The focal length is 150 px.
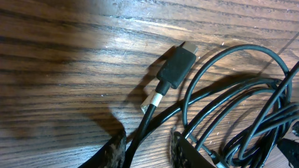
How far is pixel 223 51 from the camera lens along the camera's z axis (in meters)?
0.10

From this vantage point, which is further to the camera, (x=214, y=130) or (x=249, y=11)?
(x=214, y=130)

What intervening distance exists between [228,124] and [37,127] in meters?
0.15

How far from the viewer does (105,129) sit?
0.290 ft

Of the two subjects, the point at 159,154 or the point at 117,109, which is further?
the point at 159,154

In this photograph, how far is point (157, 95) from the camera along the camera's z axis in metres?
0.08

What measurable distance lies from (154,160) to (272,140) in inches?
5.99

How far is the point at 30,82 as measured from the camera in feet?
0.21

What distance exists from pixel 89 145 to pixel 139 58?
58 millimetres

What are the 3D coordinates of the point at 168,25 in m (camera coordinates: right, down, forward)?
(0.009, -0.030, 0.077)

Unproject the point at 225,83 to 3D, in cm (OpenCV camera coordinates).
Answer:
(5.7, -0.1, 11.6)

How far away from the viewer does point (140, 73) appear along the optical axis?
8.3cm

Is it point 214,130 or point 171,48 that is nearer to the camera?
point 171,48

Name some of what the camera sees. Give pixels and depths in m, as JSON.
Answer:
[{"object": "plug", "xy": [178, 68], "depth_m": 0.080}]

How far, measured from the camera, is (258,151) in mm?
190

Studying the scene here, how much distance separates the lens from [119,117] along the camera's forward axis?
8.9cm

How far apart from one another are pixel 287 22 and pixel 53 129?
0.576 feet

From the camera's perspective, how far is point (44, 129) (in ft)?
0.24
